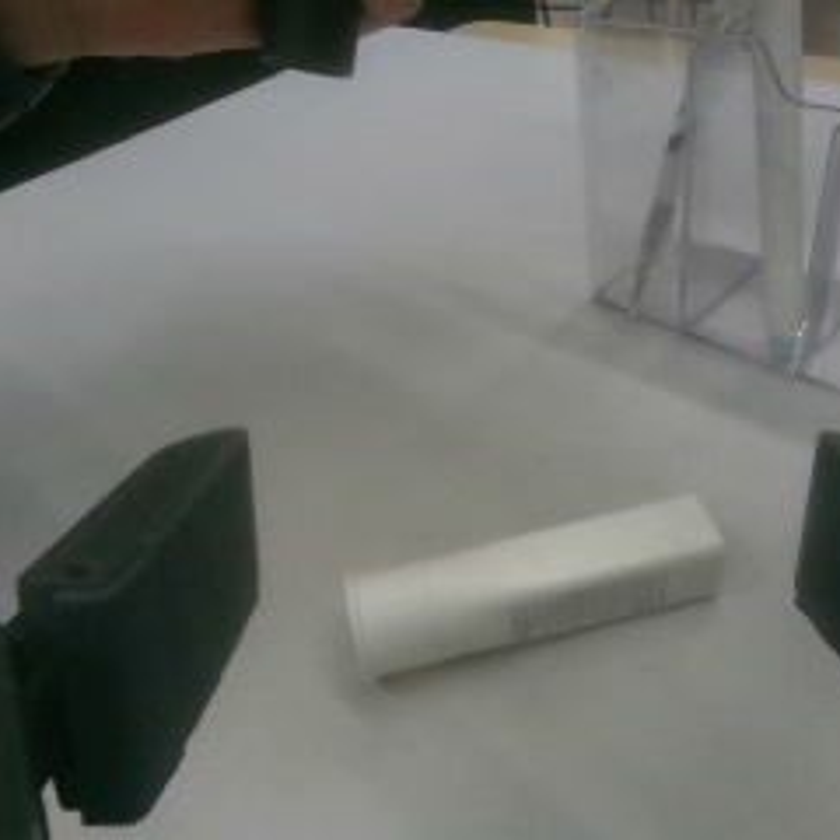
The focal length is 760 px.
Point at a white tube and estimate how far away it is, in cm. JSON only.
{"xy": [600, 568], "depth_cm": 17.6}
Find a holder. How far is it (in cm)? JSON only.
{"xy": [827, 183], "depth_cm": 20.0}
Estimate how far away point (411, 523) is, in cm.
22.3
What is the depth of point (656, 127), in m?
0.228
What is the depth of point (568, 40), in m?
0.585
